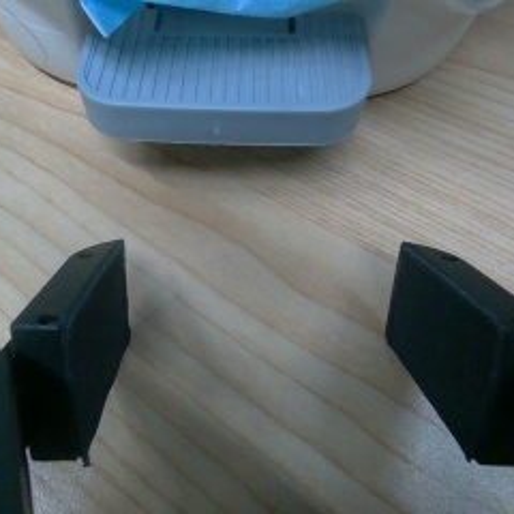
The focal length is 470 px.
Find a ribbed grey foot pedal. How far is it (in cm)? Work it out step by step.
Position in the image: (195, 78)
Edge pixels: (78, 71), (369, 82)
Size in pixels = √((369 − 78)² + (82 − 71)²) = 291 px
Actual size ≈ 6.7 cm
Depth = focal length × actual size ÷ size in pixels = 470 × 6.7 ÷ 291 = 10.8 cm
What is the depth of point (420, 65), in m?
0.13
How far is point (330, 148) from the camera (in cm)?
13.5
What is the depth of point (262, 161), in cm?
13.3
